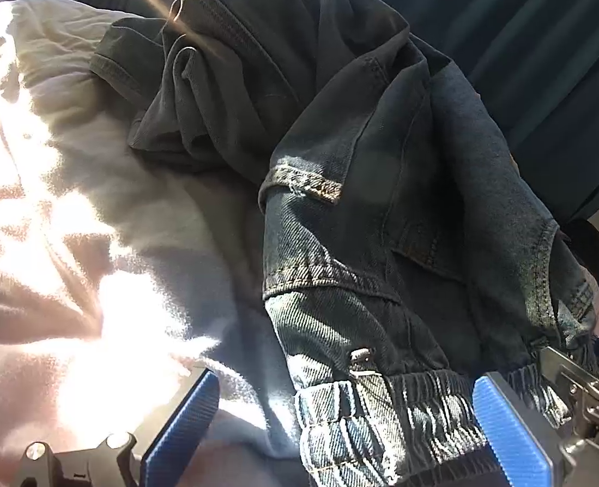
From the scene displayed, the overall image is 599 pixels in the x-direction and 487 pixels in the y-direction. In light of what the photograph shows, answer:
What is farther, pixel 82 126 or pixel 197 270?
pixel 82 126

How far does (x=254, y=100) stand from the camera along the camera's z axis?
0.206m

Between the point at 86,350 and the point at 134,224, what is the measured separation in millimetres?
73

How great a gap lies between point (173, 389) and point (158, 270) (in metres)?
0.060

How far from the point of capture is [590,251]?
3.417 ft

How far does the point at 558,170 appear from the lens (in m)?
1.205

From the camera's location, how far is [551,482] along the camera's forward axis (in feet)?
0.142

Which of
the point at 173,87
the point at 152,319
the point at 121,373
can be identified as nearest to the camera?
the point at 121,373

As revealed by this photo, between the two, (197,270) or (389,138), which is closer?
(197,270)

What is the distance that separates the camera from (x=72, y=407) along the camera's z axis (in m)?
0.090

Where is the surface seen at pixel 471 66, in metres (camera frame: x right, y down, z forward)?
(0.666, -0.750, 1.101)

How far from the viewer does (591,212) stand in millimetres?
1227

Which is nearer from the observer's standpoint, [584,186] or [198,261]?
[198,261]

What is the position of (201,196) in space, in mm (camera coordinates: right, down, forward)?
(-62, -30, 203)

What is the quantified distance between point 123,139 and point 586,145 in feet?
5.626

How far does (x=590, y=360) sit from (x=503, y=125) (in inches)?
55.57

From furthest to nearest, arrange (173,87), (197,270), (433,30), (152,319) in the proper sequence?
(433,30) > (173,87) > (197,270) > (152,319)

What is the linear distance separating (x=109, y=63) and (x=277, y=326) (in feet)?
0.804

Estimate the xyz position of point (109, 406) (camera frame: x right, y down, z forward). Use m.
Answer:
(-0.071, 0.055, 0.096)

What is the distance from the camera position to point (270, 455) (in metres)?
0.112

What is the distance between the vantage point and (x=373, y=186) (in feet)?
0.588

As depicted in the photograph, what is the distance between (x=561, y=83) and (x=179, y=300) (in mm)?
1592

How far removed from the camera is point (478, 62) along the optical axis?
1078 millimetres
